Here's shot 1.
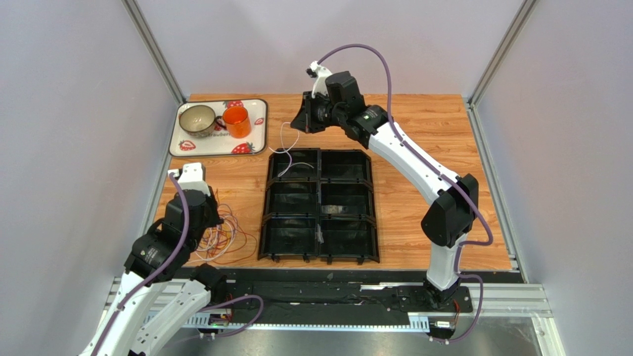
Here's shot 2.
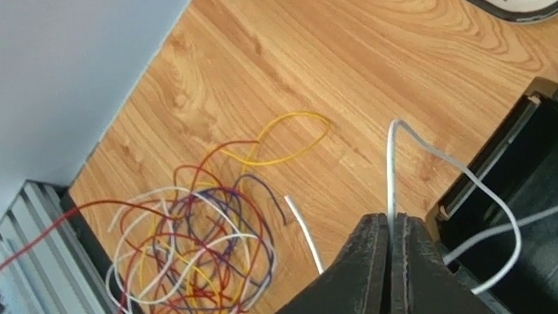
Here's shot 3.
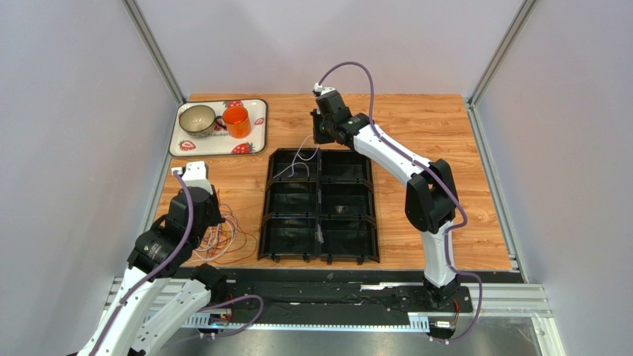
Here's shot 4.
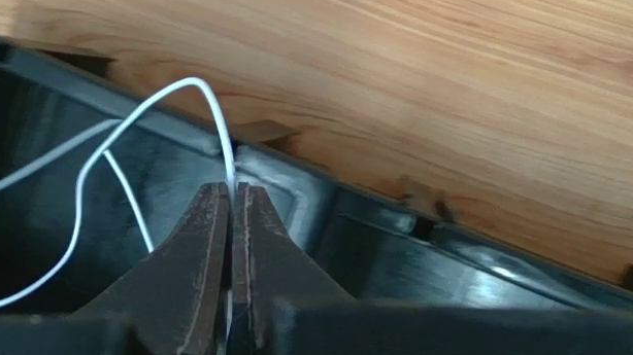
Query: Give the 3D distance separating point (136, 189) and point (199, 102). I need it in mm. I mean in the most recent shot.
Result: Around 49 millimetres
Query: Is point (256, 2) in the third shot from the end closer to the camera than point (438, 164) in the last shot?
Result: No
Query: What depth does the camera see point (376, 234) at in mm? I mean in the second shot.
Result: Around 122 millimetres
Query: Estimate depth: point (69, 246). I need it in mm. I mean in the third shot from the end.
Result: Around 695 millimetres
